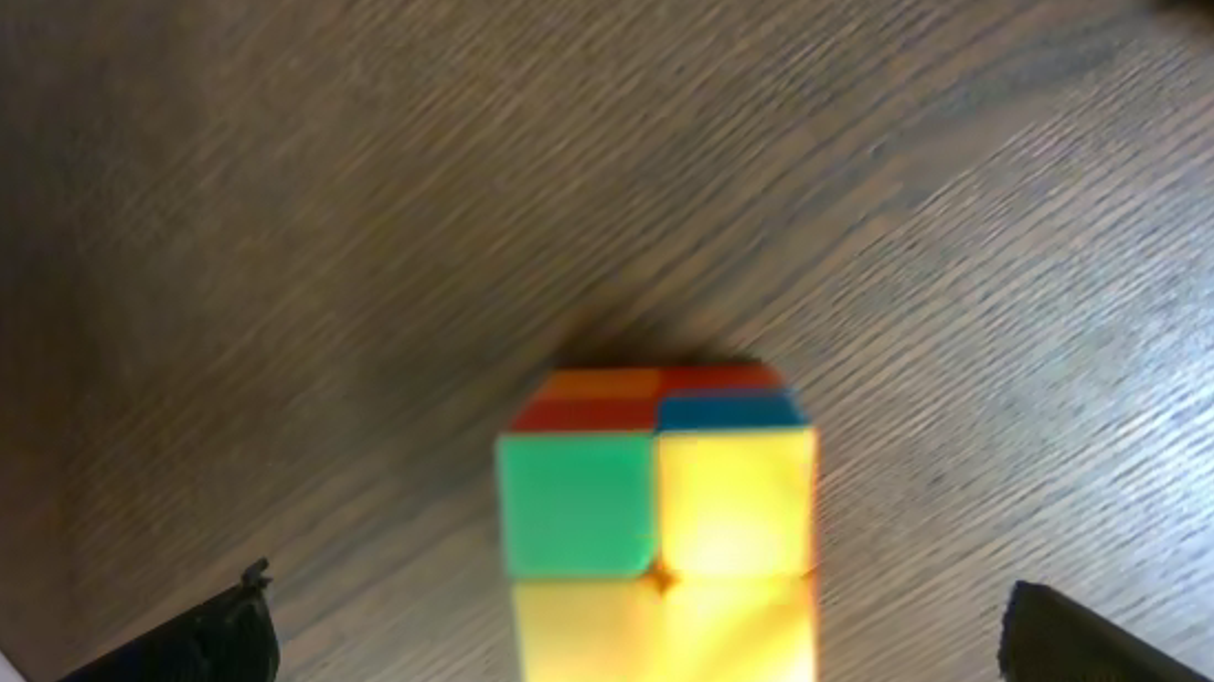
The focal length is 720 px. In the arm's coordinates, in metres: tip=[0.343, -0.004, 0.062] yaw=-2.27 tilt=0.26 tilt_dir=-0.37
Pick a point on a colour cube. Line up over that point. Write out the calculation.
Colour cube: at (661, 541)
Where the gripper would land: (632, 551)
Offset right in the image ≈ 0.004 m
Offset up in the image ≈ 0.001 m
Image right, in the arm's axes = (cos(yaw), sin(yaw)) = (cos(-2.27), sin(-2.27)) = (-0.644, -0.765)
Image up, in the arm's axes = (-sin(yaw), cos(yaw)) = (0.765, -0.644)
Move = offset right × image right + offset up × image up = 0.004 × (-0.644, -0.765) + 0.001 × (0.765, -0.644) = (-0.002, -0.004) m
Goal = tip + move = (0.343, -0.004) + (-0.002, -0.004) = (0.341, -0.008) m
Distance to move = √((-0.002)² + (-0.004)²) = 0.004 m
Lined up already (within 0.02 m)? 0.004 < 0.02, so yes
